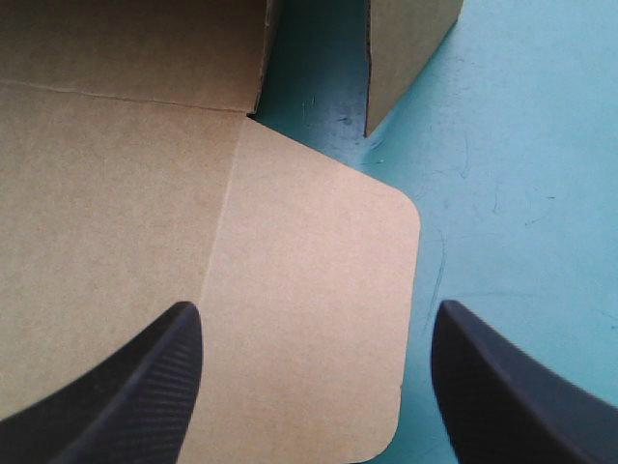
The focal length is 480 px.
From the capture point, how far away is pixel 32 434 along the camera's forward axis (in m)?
0.065

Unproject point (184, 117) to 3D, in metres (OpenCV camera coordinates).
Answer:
(-0.066, -0.050, 0.258)

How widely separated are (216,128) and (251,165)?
0.096ft

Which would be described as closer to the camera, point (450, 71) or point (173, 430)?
point (173, 430)

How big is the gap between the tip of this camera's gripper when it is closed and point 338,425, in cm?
10.5

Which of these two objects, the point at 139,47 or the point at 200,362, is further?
the point at 139,47

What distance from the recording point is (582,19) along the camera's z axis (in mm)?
264

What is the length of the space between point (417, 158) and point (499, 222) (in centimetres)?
5.1

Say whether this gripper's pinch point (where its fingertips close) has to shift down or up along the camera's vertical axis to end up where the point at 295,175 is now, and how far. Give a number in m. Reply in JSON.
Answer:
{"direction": "up", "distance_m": 0.050}

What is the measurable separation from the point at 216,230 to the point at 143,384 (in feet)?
0.507

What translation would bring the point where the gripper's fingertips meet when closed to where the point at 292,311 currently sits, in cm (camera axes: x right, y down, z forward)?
(-0.9, 1.6, 10.1)

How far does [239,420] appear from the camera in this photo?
20.9 centimetres

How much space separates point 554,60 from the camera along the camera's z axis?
25.7 cm

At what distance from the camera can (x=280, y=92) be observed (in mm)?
262

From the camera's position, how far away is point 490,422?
0.088 metres

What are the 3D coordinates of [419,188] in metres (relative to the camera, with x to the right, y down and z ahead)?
(0.056, -0.011, 0.240)

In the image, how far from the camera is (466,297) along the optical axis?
0.222 meters

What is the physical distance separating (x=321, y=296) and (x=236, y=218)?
57mm

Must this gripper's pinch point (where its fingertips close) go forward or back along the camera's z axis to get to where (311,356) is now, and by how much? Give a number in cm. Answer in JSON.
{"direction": "forward", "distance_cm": 9.4}

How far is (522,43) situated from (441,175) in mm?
91

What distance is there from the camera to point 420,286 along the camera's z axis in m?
0.224

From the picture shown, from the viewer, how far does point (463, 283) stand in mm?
224

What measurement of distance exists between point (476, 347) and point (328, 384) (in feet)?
0.429

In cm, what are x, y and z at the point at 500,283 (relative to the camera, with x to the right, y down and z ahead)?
(8.9, 3.4, 22.3)

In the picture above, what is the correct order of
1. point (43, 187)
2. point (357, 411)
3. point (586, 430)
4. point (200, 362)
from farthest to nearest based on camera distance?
1. point (43, 187)
2. point (357, 411)
3. point (200, 362)
4. point (586, 430)

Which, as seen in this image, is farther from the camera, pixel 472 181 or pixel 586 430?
pixel 472 181

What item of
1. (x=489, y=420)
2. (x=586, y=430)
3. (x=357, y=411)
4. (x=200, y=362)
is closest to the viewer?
(x=586, y=430)
